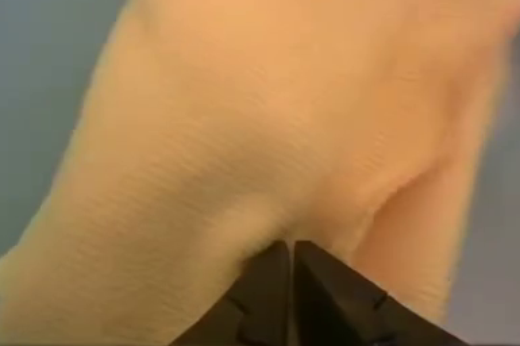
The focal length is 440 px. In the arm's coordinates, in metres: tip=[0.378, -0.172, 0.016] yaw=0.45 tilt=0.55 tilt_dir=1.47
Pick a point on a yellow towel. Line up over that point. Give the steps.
Yellow towel: pixel (273, 138)
Going straight down, the gripper lands at: (253, 249)
Gap right in the picture ≈ -0.002 m
Gap up in the picture ≈ 0.030 m
Picture right, in the arm's axes = (cos(yaw), sin(yaw)) = (cos(0.45), sin(0.45)) = (0.900, 0.435)
Picture up, in the arm's axes = (-sin(yaw), cos(yaw)) = (-0.435, 0.900)
Move = gap right * picture right + gap up * picture up = -0.002 * (0.900, 0.435) + 0.030 * (-0.435, 0.900) = (-0.015, 0.026) m
Target = tip + move = (0.378, -0.172) + (-0.015, 0.026) = (0.363, -0.146) m
Length of the move = sqrt((-0.015)^2 + 0.026^2) = 0.030 m
Lined up before moving (within 0.02 m)? 0.030 >= 0.02, so no
